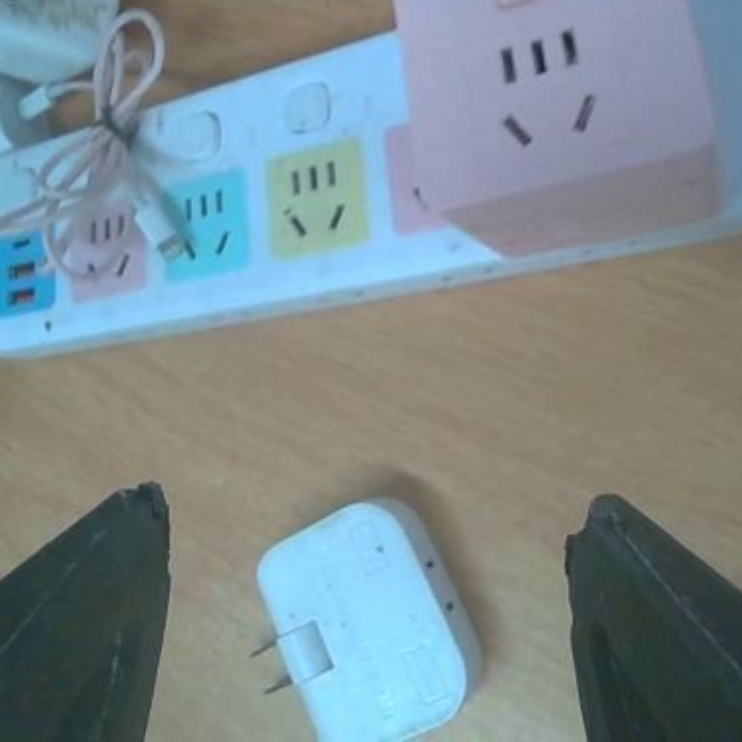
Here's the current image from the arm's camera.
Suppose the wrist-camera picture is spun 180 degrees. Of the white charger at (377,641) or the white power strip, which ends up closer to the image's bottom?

the white power strip

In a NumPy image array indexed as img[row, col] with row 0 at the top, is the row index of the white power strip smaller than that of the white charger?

yes

